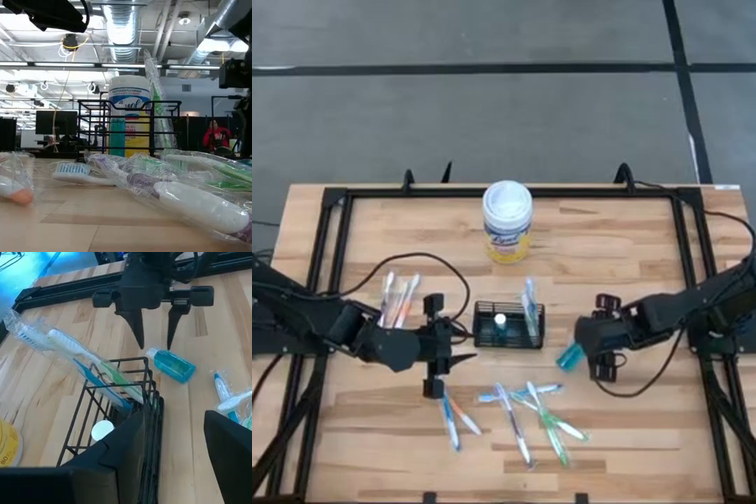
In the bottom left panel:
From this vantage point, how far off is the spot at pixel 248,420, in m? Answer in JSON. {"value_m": 0.274}
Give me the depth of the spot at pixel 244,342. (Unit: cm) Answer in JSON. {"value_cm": 36.4}
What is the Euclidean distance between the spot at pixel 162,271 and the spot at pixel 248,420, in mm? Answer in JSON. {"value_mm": 220}
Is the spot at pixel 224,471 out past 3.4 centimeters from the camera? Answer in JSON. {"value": true}
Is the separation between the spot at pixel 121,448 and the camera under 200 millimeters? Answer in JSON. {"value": true}
